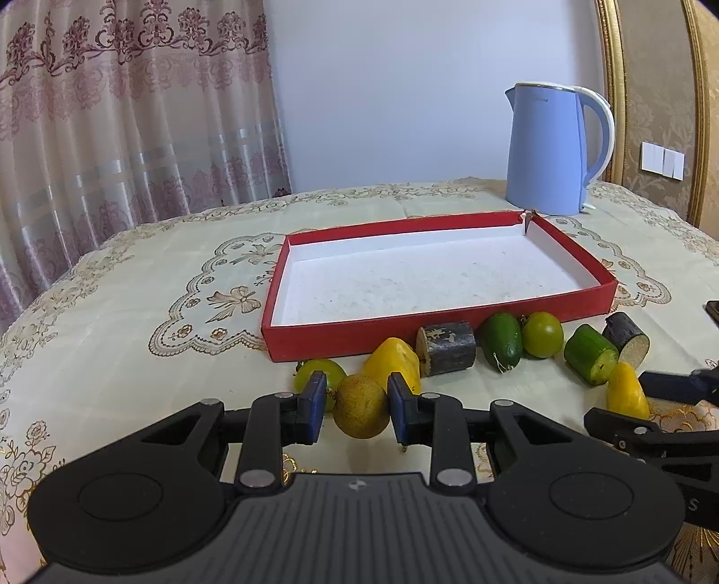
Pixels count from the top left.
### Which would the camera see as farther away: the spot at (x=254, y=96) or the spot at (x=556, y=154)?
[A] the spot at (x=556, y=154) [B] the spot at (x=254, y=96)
[B] the spot at (x=254, y=96)

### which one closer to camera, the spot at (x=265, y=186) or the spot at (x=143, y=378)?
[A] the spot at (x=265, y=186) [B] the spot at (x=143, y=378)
[B] the spot at (x=143, y=378)

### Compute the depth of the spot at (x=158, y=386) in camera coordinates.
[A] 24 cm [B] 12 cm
[A] 24 cm

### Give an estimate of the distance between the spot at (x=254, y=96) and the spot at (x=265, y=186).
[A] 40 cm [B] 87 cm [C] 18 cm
[A] 40 cm

